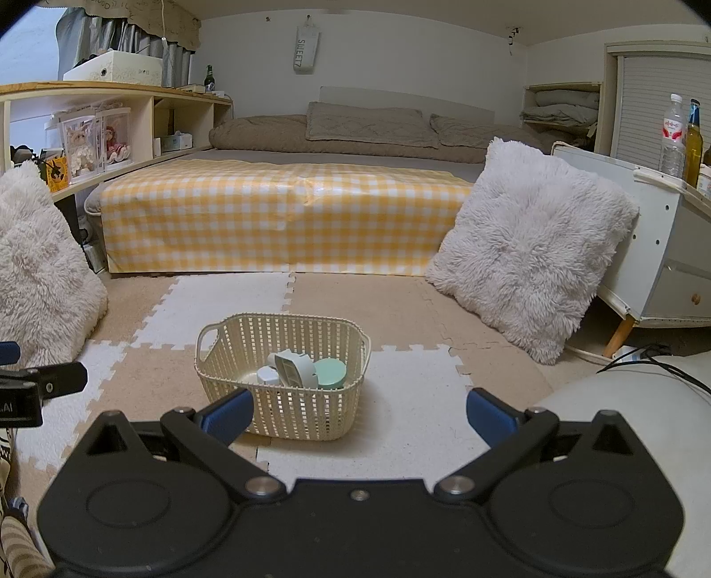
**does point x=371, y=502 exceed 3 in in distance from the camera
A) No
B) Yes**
A

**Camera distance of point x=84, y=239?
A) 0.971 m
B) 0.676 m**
B

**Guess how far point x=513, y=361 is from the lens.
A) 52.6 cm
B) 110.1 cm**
A

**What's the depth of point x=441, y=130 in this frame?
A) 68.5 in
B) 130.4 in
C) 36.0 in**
A

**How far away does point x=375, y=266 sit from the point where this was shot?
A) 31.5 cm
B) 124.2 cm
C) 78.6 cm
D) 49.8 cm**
C

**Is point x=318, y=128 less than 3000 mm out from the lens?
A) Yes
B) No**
A

